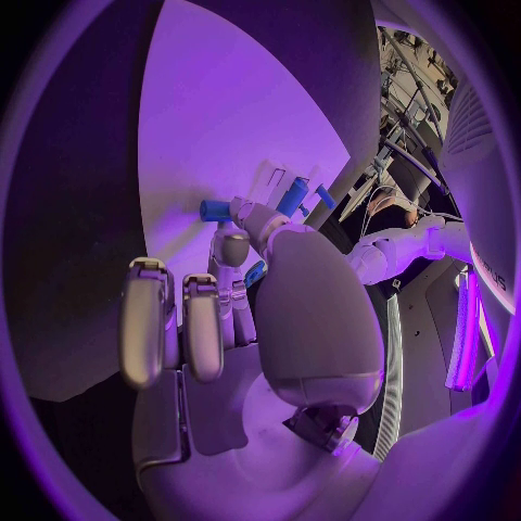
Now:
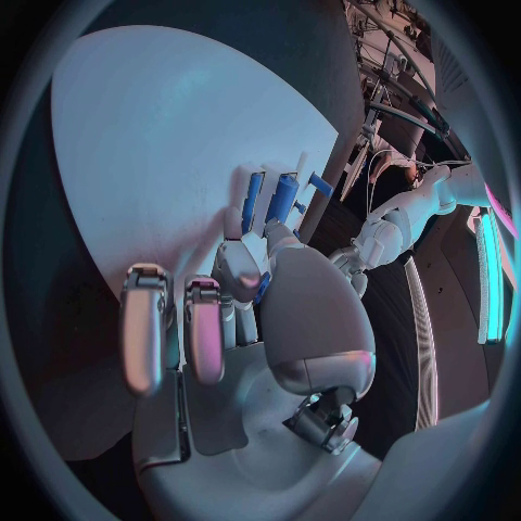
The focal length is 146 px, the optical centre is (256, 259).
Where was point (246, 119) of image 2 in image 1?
[281, 125]
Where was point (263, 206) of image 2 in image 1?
[276, 198]
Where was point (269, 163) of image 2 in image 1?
[289, 164]
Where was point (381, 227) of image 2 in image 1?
[370, 251]
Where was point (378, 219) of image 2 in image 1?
[369, 243]
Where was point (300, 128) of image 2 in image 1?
[318, 144]
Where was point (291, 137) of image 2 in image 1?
[310, 149]
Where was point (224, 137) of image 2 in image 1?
[262, 132]
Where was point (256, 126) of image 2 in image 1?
[287, 132]
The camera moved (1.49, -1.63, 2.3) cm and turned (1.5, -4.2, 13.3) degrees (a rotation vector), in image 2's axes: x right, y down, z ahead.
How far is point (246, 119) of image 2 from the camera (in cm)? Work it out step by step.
In image 1: (281, 125)
Lens distortion: too large to triangulate
Depth by eye ≈ 8.6 cm
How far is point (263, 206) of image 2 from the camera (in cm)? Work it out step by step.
In image 1: (276, 198)
Lens distortion: too large to triangulate
Depth by eye ≈ 14.0 cm
